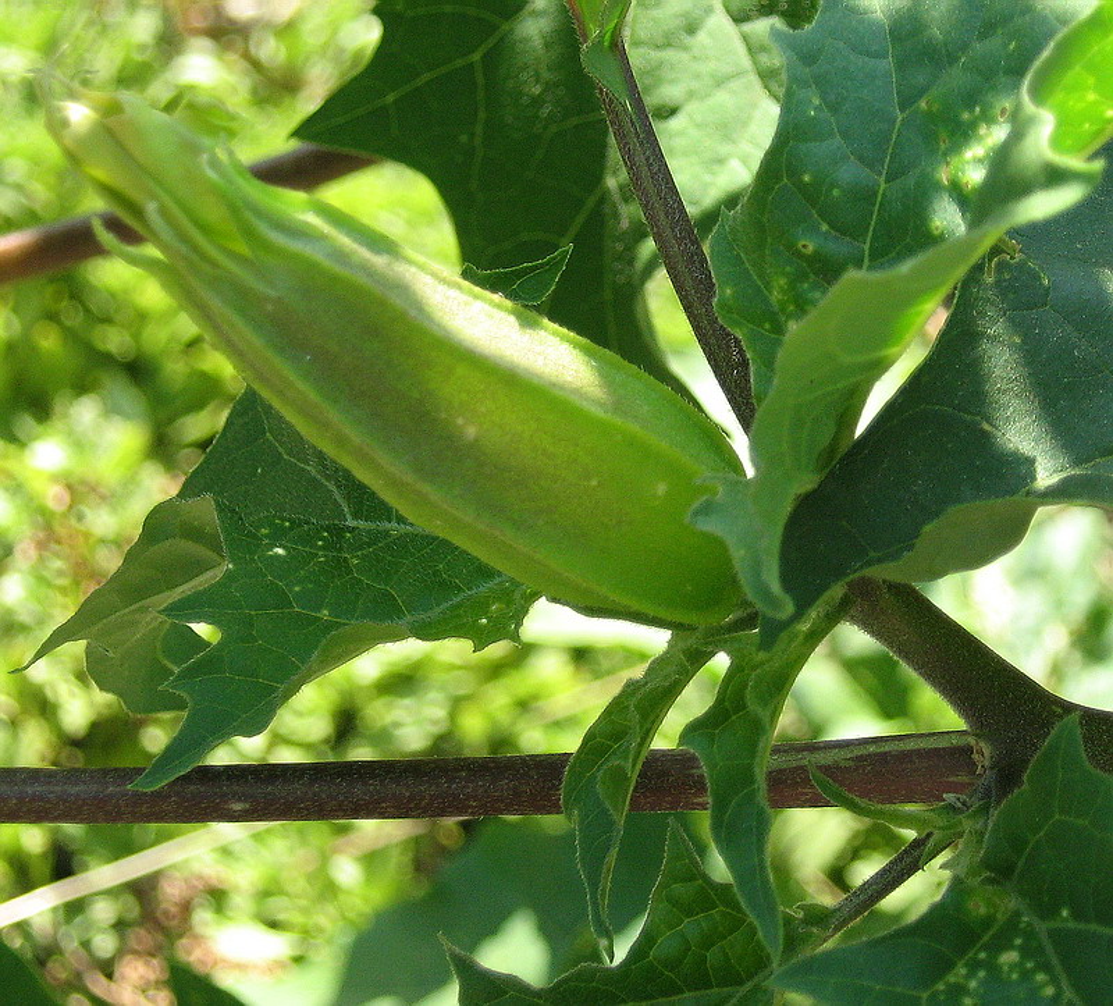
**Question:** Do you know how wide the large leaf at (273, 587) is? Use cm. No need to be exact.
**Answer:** roughly 2 centimetres

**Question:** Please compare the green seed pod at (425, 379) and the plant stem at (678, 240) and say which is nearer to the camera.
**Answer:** Going with the green seed pod.

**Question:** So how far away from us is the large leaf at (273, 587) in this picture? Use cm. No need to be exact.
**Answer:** Somewhere near 13 centimetres.

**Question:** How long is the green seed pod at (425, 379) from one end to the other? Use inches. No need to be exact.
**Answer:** I'd put the green seed pod at (425, 379) at 2 inches.

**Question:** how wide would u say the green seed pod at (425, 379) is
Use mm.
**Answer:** Around 12 millimetres, I'd say.

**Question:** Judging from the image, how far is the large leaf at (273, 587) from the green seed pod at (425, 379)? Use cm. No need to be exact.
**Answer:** It comes to 3 centimetres.

